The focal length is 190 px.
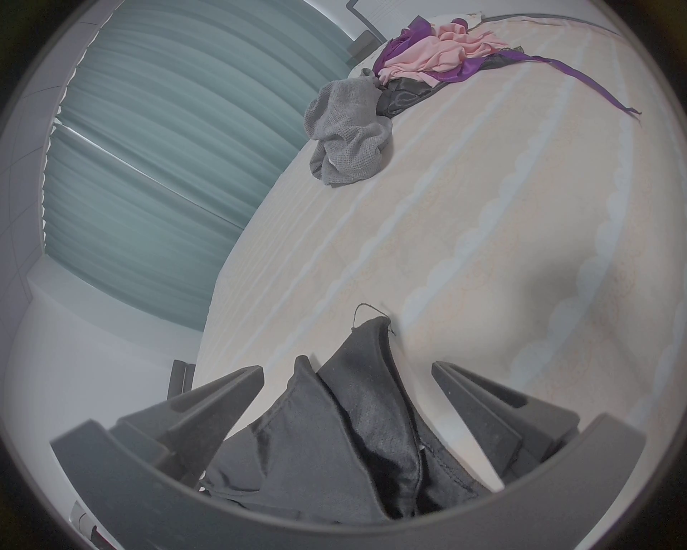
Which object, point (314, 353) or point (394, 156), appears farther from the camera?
point (394, 156)

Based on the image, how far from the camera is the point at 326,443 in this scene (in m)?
0.112

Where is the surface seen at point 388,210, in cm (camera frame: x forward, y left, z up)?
(18.5, -4.7, 6.6)

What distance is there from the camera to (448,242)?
0.124m

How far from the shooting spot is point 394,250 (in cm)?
15.9

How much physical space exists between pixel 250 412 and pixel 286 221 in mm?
397

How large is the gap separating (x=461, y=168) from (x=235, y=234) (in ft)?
5.560

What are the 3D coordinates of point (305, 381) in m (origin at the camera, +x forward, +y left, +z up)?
(0.151, 0.033, -0.096)

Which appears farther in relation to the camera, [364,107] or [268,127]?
[268,127]

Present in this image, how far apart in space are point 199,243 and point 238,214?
47.6 cm

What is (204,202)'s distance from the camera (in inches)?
47.39

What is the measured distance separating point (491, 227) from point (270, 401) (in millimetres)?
282

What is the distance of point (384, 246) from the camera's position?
16.8 centimetres

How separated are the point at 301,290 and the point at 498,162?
0.252 meters

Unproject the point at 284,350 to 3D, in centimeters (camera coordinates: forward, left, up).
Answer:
(21.5, 7.2, -9.5)

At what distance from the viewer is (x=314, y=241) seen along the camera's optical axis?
0.898 ft

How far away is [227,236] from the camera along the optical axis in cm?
144.1

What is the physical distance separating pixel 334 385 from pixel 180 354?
2.595 m

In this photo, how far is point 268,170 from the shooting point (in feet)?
4.022

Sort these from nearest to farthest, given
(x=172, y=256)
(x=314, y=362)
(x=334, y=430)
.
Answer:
(x=334, y=430)
(x=314, y=362)
(x=172, y=256)

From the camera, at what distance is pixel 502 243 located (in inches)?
3.71

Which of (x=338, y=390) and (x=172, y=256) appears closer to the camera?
(x=338, y=390)

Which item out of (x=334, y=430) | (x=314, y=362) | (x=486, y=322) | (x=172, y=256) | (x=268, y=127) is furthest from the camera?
(x=172, y=256)
